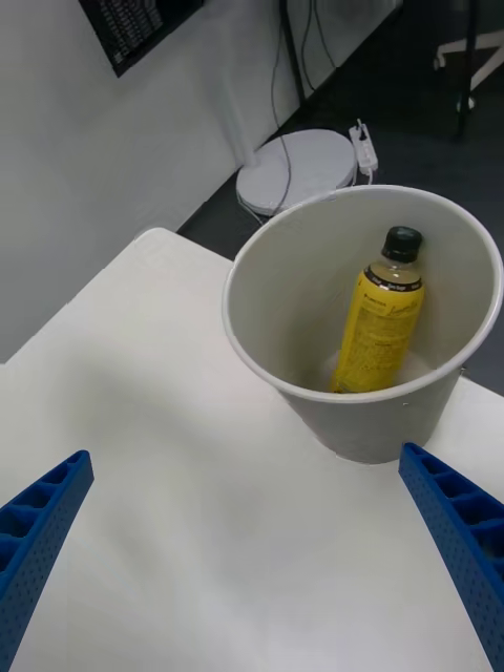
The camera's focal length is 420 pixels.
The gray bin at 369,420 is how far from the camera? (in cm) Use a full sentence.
The distance between the lens and the gray bin at 369,420 is 30 centimetres.
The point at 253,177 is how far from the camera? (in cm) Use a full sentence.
The distance between the lens and the point at 253,177 is 199 centimetres.
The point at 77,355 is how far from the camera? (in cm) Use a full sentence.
The distance between the lens and the point at 77,355 is 70 centimetres.
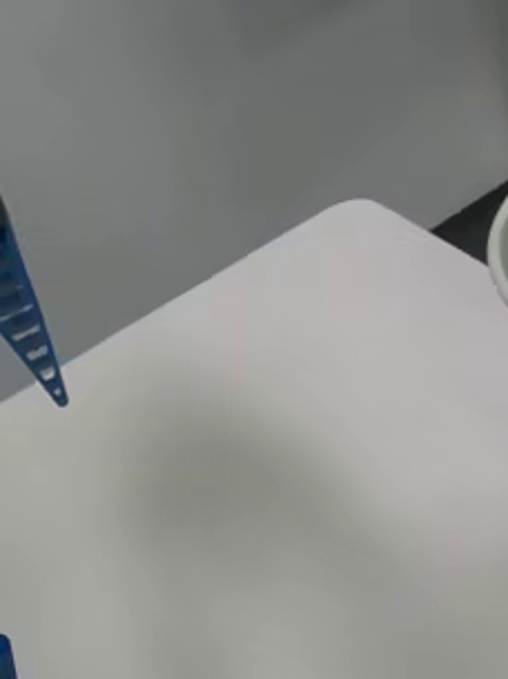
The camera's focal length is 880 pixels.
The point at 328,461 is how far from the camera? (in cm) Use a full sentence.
The distance between the lens and the point at 328,461 is 66 centimetres.
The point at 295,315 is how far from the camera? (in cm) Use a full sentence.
The distance between the lens and the point at 295,315 is 82 centimetres.
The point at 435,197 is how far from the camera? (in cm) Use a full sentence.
The distance between the lens and the point at 435,197 is 211 centimetres.
